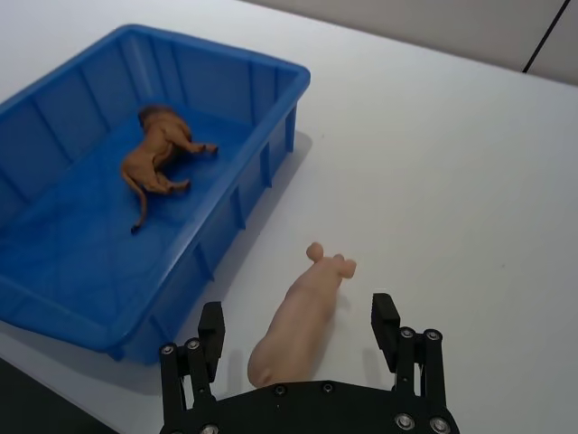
1. Which one is deeper in the image, the spot at [99, 240] or the spot at [464, 79]?
a. the spot at [99, 240]
b. the spot at [464, 79]
b.
2. quick q: the spot at [509, 326] farther from cam than the spot at [342, 33]?
a. Yes
b. No
b.
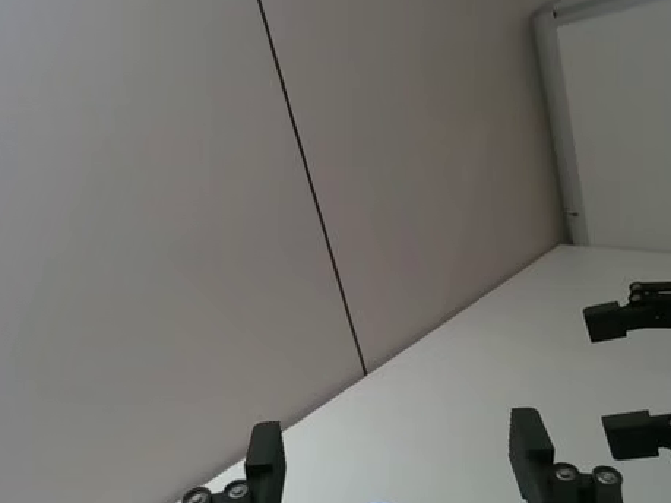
3. Which one is deeper in the image, the spot at [10, 334] or the spot at [258, 452]?
a. the spot at [258, 452]
b. the spot at [10, 334]
b.
4. quick q: the spot at [439, 420] farther from cam than the spot at [85, 221]?
a. No
b. Yes
b.
